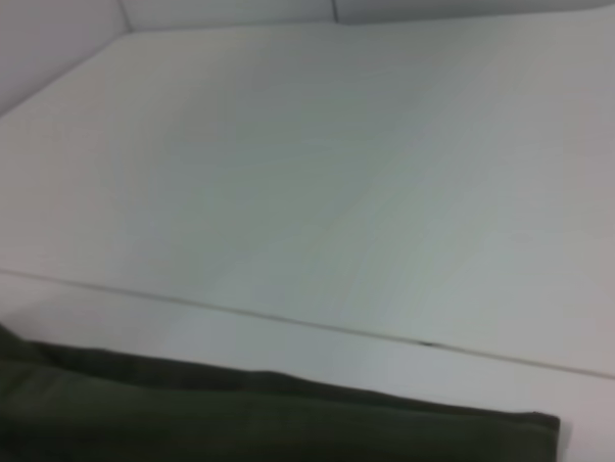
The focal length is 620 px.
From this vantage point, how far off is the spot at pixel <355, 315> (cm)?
42.2
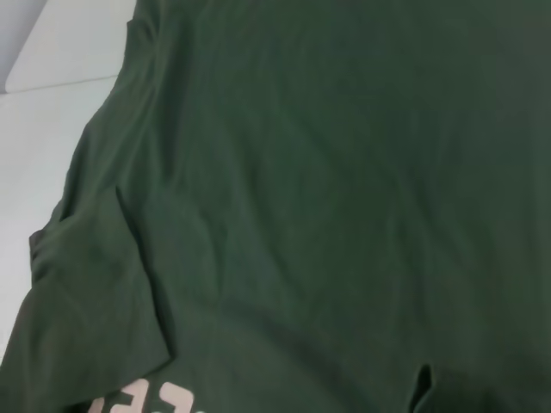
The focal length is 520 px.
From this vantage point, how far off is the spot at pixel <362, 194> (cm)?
33.6
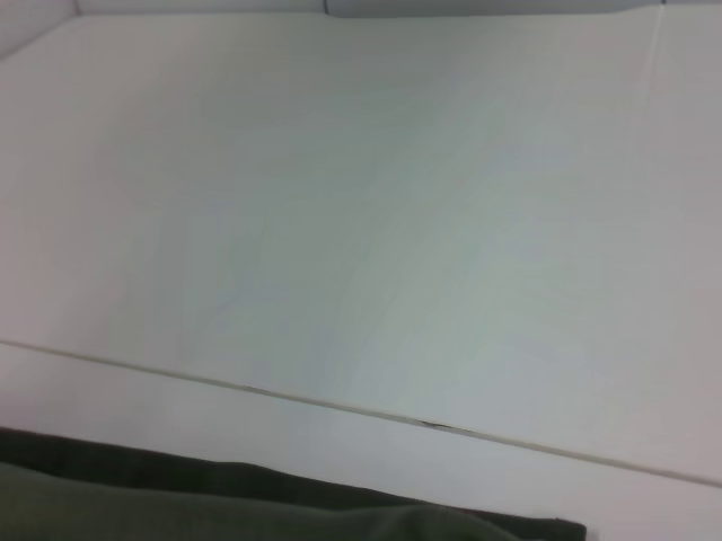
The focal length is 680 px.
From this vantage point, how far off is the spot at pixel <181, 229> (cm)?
53.8
